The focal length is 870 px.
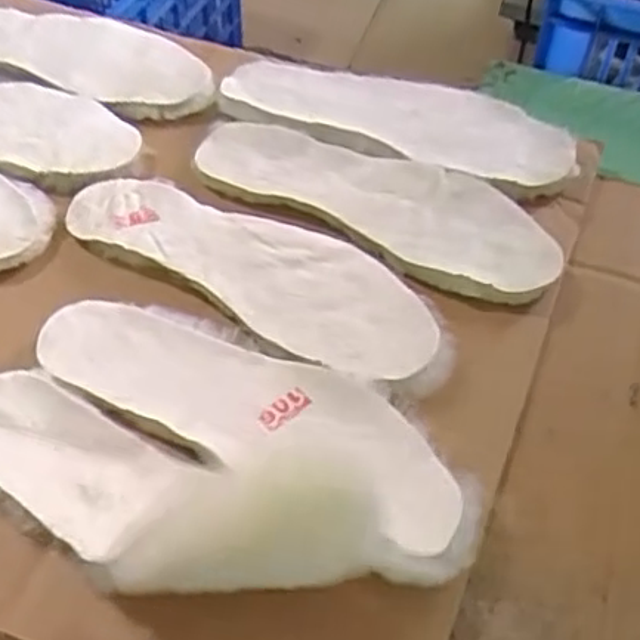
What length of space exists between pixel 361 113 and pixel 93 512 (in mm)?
395

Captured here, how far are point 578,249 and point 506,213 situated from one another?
62mm

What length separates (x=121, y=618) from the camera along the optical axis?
448mm

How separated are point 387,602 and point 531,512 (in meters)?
0.104

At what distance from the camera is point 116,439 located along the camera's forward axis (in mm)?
498

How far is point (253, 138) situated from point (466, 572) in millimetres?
373

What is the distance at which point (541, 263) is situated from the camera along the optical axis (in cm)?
58.6

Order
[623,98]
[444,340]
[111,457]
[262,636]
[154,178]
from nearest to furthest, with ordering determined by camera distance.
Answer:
[262,636], [111,457], [444,340], [154,178], [623,98]

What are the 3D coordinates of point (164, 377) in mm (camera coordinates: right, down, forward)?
(-94, 35, 529)

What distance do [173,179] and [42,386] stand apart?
199mm

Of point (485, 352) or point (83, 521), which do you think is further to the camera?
point (485, 352)

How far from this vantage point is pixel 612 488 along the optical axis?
514 mm

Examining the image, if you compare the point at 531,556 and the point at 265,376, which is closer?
the point at 531,556

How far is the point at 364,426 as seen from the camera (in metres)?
0.504

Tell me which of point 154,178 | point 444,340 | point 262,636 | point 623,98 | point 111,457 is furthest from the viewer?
point 623,98

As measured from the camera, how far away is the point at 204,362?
533 mm

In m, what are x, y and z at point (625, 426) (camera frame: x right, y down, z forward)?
(0.192, 0.067, 0.544)

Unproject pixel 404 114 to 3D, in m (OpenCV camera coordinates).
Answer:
(0.068, -0.166, 0.704)

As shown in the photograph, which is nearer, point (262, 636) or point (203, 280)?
point (262, 636)

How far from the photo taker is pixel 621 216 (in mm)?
650

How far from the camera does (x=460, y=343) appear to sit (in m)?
0.550

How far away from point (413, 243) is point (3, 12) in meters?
0.429

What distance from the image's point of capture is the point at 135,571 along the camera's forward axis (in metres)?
0.431
